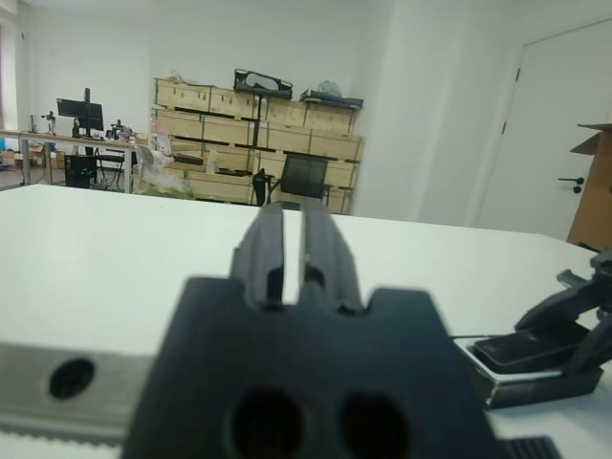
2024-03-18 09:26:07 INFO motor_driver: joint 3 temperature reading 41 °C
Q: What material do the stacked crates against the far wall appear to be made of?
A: Light-coloured wood
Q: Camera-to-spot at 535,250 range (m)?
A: approx. 0.65 m
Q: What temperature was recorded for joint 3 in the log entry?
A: The recorded temperature for joint 3 was 41 °C.
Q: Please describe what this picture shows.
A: The picture shows a dark gripper in the foreground over a white table, with stacked crates, a chair, a desk with a monitor and a white door in the room beyond.
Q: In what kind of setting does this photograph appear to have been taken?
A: It appears to have been taken in a white-walled workspace or laboratory.
